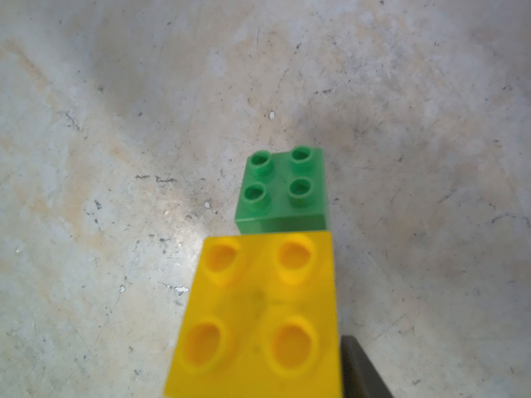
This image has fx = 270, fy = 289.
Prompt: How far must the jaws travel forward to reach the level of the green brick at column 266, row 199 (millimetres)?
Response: 14 mm

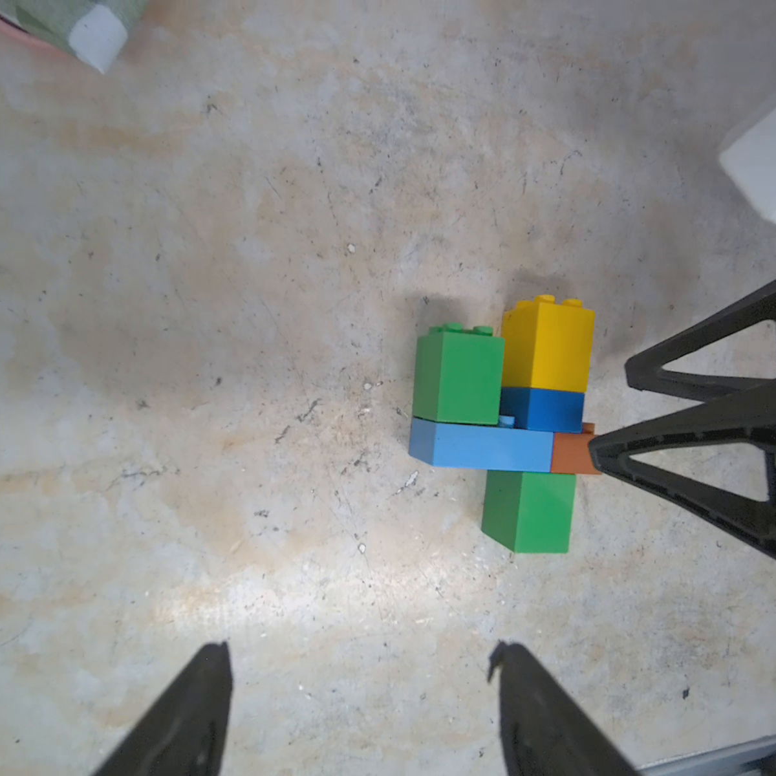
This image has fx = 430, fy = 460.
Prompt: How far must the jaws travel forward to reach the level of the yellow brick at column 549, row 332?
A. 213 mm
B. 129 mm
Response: B.

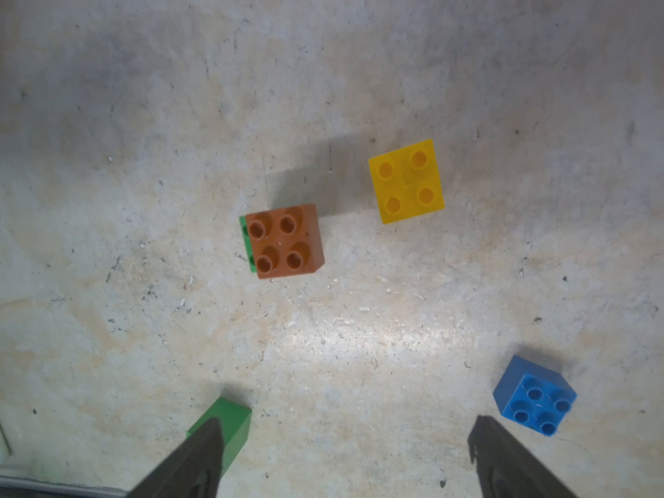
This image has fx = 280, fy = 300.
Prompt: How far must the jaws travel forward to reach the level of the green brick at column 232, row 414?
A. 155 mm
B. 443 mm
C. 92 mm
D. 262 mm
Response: C.

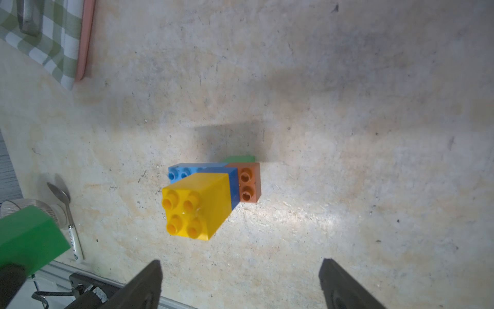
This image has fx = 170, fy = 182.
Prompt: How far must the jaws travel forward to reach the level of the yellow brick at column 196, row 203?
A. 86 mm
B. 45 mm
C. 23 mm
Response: C.

